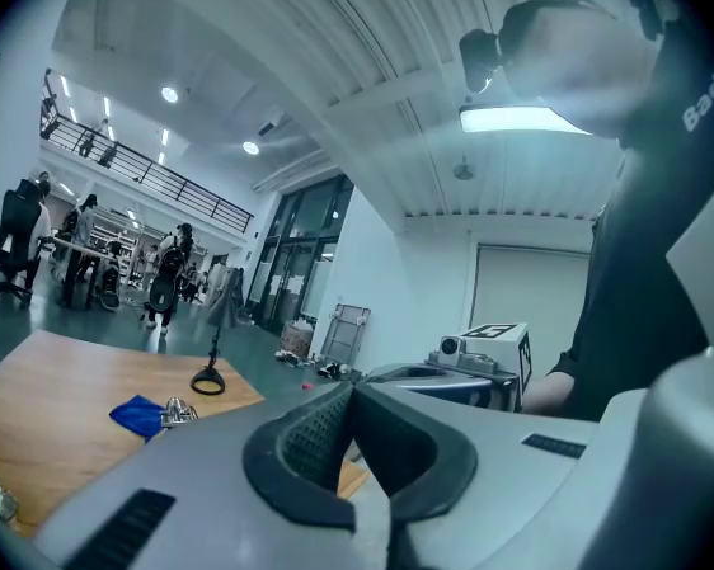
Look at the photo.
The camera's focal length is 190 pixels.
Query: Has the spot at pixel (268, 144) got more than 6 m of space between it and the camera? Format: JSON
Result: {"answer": false}
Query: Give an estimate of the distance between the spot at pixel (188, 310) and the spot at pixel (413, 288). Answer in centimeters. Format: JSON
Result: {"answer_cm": 465.5}
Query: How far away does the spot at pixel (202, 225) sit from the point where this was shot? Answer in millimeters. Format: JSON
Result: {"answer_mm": 4324}
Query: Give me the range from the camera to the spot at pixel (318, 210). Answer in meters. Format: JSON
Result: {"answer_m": 4.538}
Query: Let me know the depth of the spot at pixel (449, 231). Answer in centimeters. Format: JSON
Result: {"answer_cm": 259.9}
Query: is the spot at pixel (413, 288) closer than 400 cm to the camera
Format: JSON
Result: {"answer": true}
